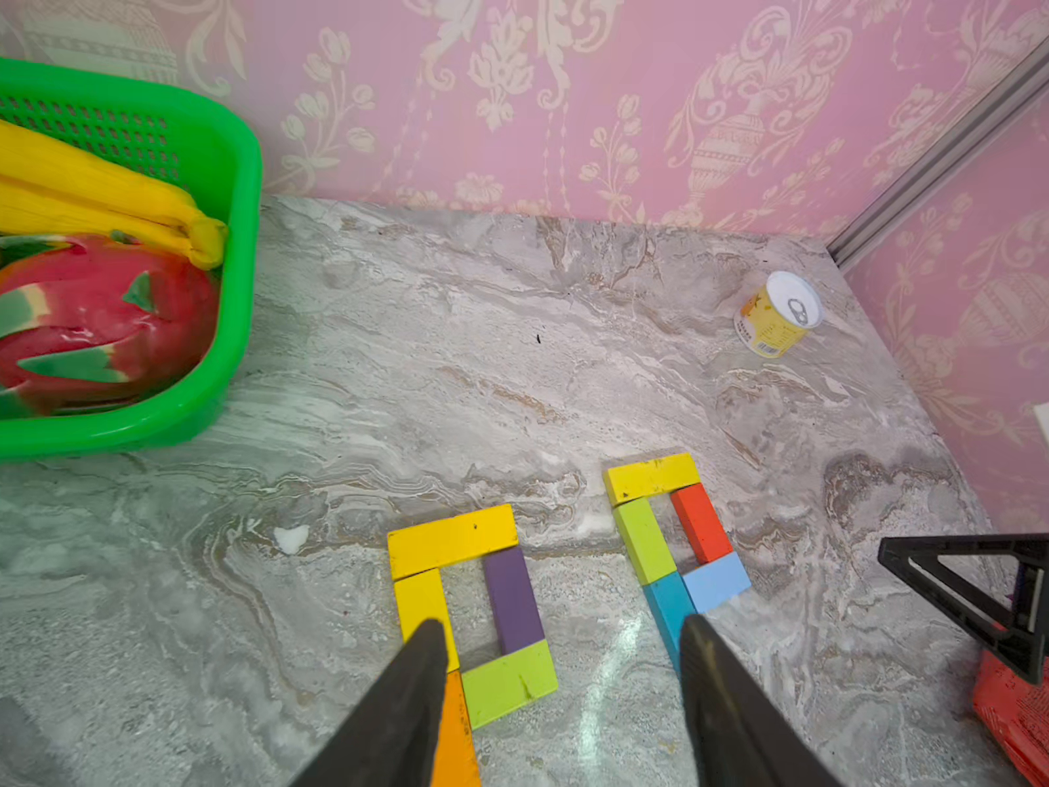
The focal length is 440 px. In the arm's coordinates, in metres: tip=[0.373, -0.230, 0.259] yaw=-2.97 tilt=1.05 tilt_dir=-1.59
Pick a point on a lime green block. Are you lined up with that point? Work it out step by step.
Lime green block: pixel (510, 681)
Going straight down, the gripper lands at: (442, 664)
Offset right in the image ≈ 0.043 m
Offset up in the image ≈ -0.009 m
Image right, in the arm's axes = (cos(yaw), sin(yaw)) = (cos(-2.97), sin(-2.97)) = (-0.985, -0.171)
Image up, in the arm's axes = (-sin(yaw), cos(yaw)) = (0.171, -0.985)
Move = offset right × image right + offset up × image up = 0.043 × (-0.985, -0.171) + (-0.009) × (0.171, -0.985) = (-0.044, 0.002) m
Target = tip + move = (0.373, -0.230) + (-0.044, 0.002) = (0.329, -0.228) m
Distance to move = √((-0.044)² + 0.002²) = 0.044 m
Lined up (within 0.02 m)? 0.044 ≥ 0.02, so no
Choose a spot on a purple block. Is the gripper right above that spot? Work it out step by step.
Purple block: pixel (514, 608)
Going straight down, the gripper lands at: (442, 664)
Offset right in the image ≈ 0.043 m
Offset up in the image ≈ 0.031 m
Image right, in the arm's axes = (cos(yaw), sin(yaw)) = (cos(-2.97), sin(-2.97)) = (-0.985, -0.171)
Image up, in the arm's axes = (-sin(yaw), cos(yaw)) = (0.171, -0.985)
Move = offset right × image right + offset up × image up = 0.043 × (-0.985, -0.171) + 0.031 × (0.171, -0.985) = (-0.037, -0.038) m
Target = tip + move = (0.373, -0.230) + (-0.037, -0.038) = (0.336, -0.268) m
Distance to move = √((-0.037)² + (-0.038)²) = 0.053 m
Lined up (within 0.02 m)? 0.053 ≥ 0.02, so no
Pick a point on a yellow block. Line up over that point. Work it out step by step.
Yellow block: pixel (444, 542)
Going straight down, the gripper lands at: (442, 664)
Offset right in the image ≈ -0.009 m
Offset up in the image ≈ 0.070 m
Image right, in the arm's axes = (cos(yaw), sin(yaw)) = (cos(-2.97), sin(-2.97)) = (-0.985, -0.171)
Image up, in the arm's axes = (-sin(yaw), cos(yaw)) = (0.171, -0.985)
Move = offset right × image right + offset up × image up = -0.009 × (-0.985, -0.171) + 0.070 × (0.171, -0.985) = (0.021, -0.067) m
Target = tip + move = (0.373, -0.230) + (0.021, -0.067) = (0.394, -0.297) m
Distance to move = √(0.021² + (-0.067)²) = 0.070 m
Lined up before moving (within 0.02 m)? 0.070 ≥ 0.02, so no
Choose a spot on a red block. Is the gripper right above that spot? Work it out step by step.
Red block: pixel (711, 545)
Going straight down, the gripper lands at: (442, 664)
Offset right in the image ≈ 0.212 m
Offset up in the image ≈ 0.083 m
Image right, in the arm's axes = (cos(yaw), sin(yaw)) = (cos(-2.97), sin(-2.97)) = (-0.985, -0.171)
Image up, in the arm's axes = (-sin(yaw), cos(yaw)) = (0.171, -0.985)
Move = offset right × image right + offset up × image up = 0.212 × (-0.985, -0.171) + 0.083 × (0.171, -0.985) = (-0.195, -0.118) m
Target = tip + move = (0.373, -0.230) + (-0.195, -0.118) = (0.178, -0.348) m
Distance to move = √((-0.195)² + (-0.118)²) = 0.228 m
Lined up (within 0.02 m)? 0.228 ≥ 0.02, so no
